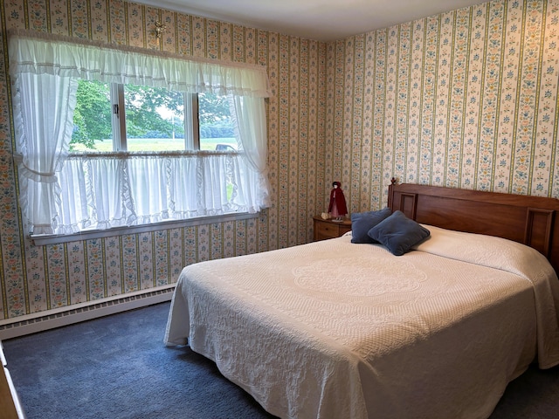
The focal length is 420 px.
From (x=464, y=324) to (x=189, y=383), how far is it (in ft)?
5.18

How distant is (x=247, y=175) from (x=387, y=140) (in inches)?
55.1

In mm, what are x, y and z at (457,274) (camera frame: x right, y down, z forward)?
(1125, 412, 2643)

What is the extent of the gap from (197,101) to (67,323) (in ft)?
6.98

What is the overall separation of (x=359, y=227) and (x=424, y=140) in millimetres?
1013

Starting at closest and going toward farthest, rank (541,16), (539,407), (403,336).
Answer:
(403,336)
(539,407)
(541,16)

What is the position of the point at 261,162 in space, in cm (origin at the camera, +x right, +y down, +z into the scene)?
(-18, -46, 410)

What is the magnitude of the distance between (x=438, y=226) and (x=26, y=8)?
3569 millimetres

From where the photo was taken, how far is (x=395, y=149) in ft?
13.1

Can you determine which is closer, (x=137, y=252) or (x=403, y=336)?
(x=403, y=336)

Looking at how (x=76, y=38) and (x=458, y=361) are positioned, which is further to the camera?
(x=76, y=38)

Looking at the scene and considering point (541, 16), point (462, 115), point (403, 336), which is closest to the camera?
point (403, 336)

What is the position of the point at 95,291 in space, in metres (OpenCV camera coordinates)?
(-1.50, 0.67, 3.41)

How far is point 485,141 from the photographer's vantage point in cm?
333

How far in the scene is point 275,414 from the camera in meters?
2.06

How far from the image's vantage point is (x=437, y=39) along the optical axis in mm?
3555

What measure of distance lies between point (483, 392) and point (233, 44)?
336 centimetres

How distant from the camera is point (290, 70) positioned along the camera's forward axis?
4.30 meters

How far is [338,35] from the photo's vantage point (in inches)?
167

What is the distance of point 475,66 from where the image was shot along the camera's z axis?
3.33 meters

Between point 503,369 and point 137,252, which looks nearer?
point 503,369

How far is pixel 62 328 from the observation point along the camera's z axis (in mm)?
3213

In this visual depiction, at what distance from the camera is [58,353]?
9.30 ft
